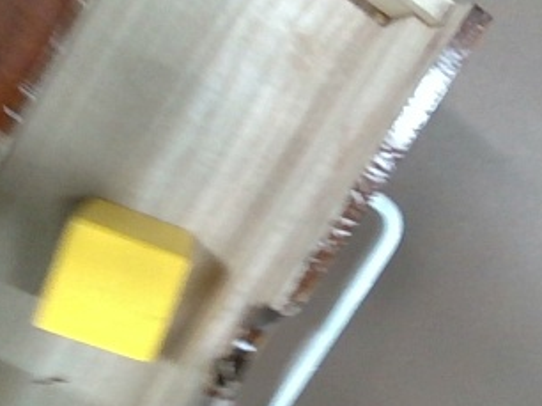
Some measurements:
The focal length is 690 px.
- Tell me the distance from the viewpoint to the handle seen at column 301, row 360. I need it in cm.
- Roughly 31.8 cm
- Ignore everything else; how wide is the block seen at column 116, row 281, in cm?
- Roughly 5.3 cm
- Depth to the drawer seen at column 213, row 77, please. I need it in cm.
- Roughly 31.0 cm
